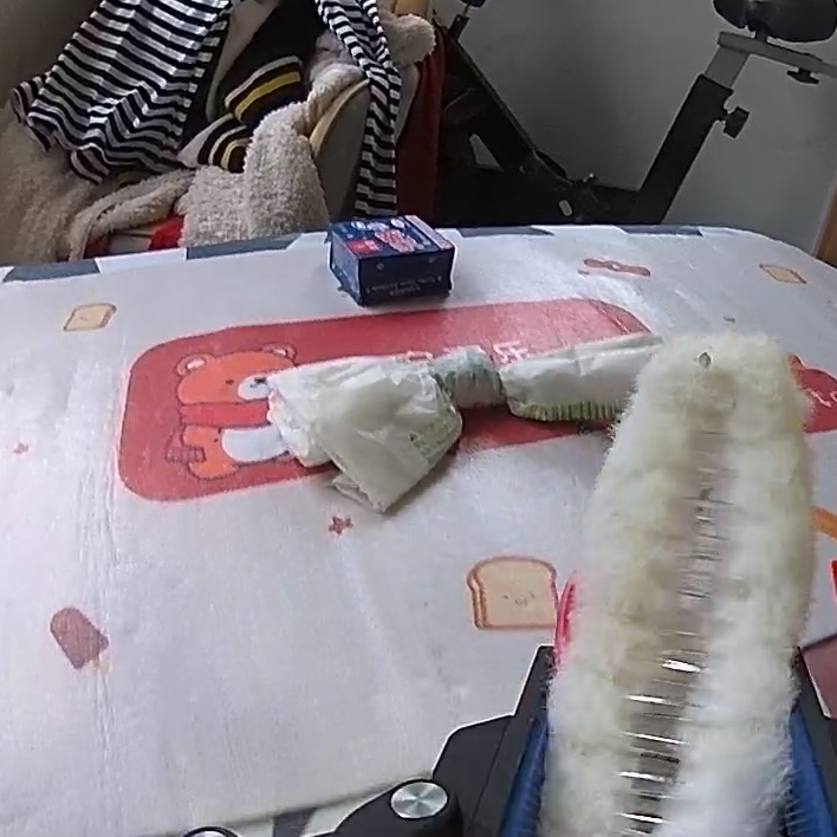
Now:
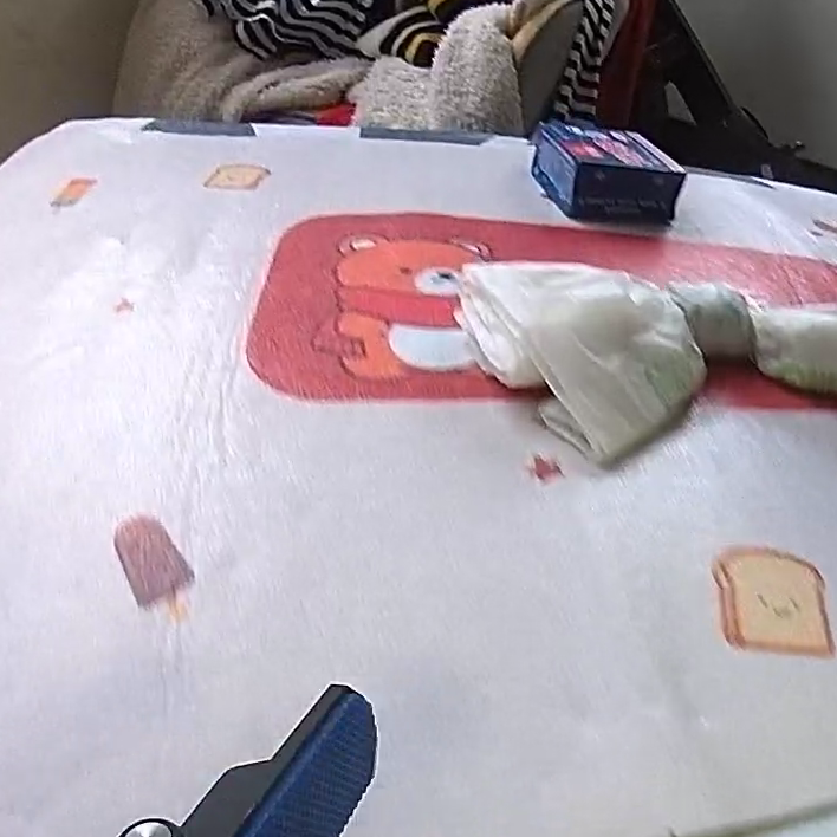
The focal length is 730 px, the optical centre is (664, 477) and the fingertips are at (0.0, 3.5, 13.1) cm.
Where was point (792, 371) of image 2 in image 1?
[537, 409]
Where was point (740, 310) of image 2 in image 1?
[488, 368]
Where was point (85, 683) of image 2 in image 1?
[46, 727]
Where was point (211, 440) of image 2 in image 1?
[104, 544]
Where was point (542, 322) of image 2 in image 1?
[323, 415]
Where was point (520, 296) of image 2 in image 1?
[306, 397]
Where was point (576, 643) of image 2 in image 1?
[366, 646]
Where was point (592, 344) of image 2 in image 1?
[364, 424]
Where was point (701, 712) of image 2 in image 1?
[457, 682]
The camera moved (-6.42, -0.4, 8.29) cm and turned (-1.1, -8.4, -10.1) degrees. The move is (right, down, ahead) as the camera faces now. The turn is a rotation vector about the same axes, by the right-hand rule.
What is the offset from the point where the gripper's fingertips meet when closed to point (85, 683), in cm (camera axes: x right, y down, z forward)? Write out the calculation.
Match in image 1: (46, 727)
Lens distortion: too large to triangulate
Depth by eye ≈ 14.5 cm
Right of the camera ≈ -15.7 cm
Down from the camera ≈ 5.6 cm
From the fingertips = (right, down, depth) - fingertips = (-15.7, 5.6, 14.5) - (0.0, 3.5, 13.1) = (-15.7, 2.1, 1.4) cm
Between the fingers? no
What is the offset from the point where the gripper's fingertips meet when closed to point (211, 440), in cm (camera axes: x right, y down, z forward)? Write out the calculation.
Match in image 1: (104, 544)
Lens distortion: too large to triangulate
Depth by eye ≈ 22.1 cm
Right of the camera ≈ -16.0 cm
Down from the camera ≈ -1.3 cm
From the fingertips = (right, down, depth) - fingertips = (-16.0, -1.3, 22.1) - (0.0, 3.5, 13.1) = (-16.0, -4.8, 9.0) cm
Between the fingers? no
